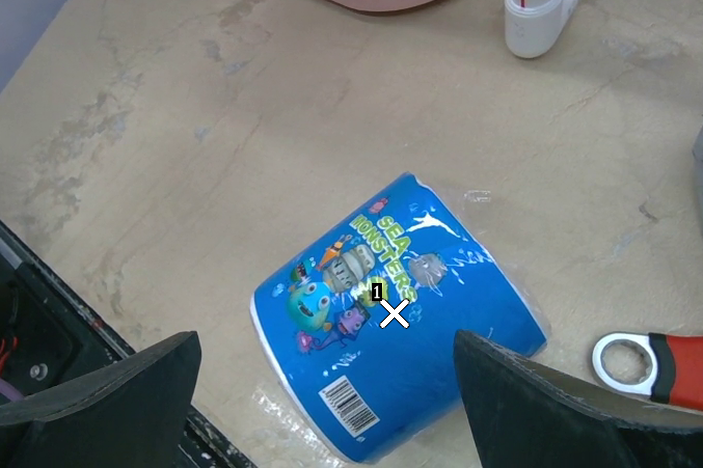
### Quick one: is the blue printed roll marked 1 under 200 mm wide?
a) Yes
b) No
a) Yes

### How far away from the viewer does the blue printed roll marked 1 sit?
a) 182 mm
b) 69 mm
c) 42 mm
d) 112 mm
a) 182 mm

